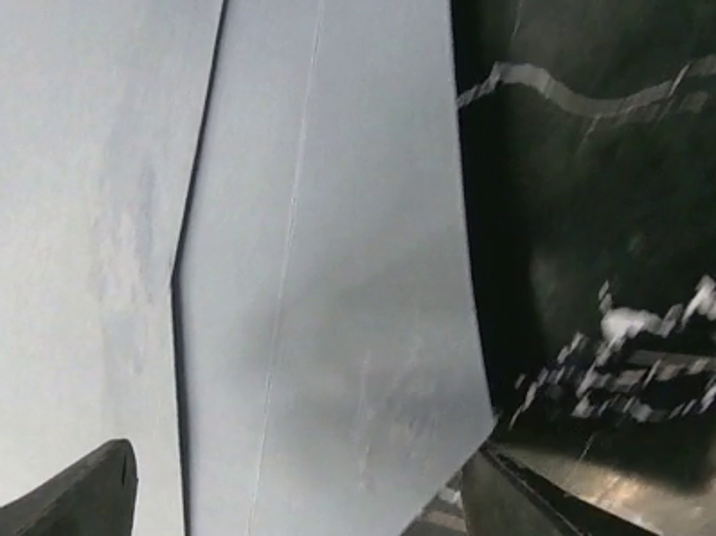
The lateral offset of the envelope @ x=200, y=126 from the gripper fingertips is 2.1 centimetres left.
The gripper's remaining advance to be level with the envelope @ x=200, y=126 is 6.0 centimetres.
